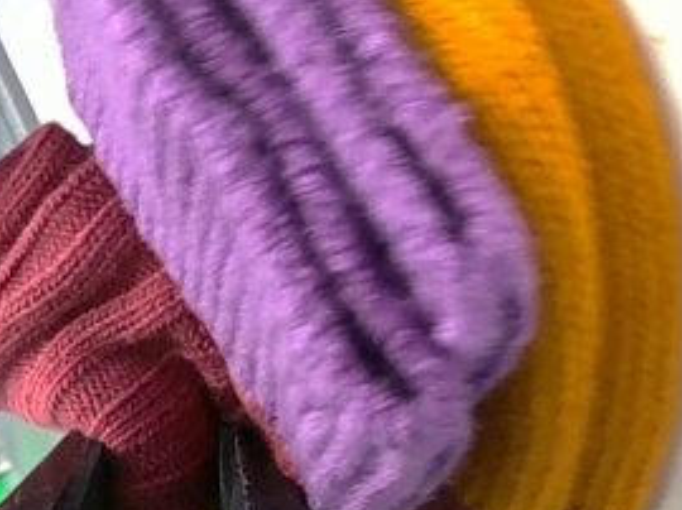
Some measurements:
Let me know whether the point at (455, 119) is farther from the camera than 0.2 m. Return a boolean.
False
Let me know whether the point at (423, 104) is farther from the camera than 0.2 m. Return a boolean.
False
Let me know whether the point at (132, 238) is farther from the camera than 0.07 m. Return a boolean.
True
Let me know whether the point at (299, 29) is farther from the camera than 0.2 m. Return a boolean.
False
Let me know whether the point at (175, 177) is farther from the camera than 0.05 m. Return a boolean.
True
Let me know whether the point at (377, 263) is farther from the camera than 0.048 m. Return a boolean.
True
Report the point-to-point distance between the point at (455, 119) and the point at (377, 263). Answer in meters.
0.013 m.
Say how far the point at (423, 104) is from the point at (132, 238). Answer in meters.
0.059 m.
